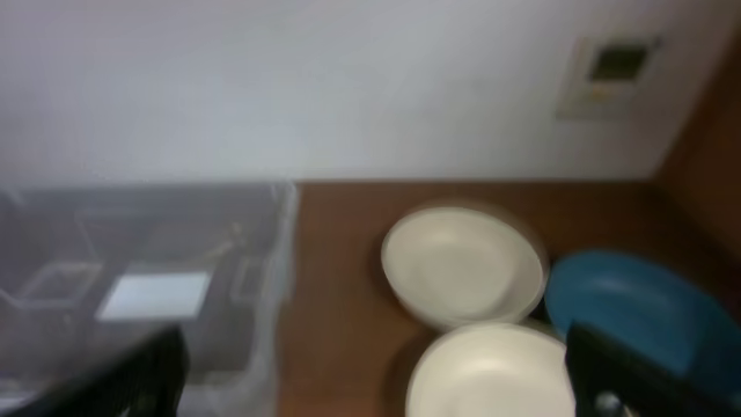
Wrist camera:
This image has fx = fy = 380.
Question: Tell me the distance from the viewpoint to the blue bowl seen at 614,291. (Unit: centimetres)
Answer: 48.1 cm

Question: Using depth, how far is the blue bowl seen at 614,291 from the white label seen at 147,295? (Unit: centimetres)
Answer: 60.7 cm

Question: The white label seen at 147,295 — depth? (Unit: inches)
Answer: 19.3 in

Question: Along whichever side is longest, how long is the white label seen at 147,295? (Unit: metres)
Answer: 0.126 m

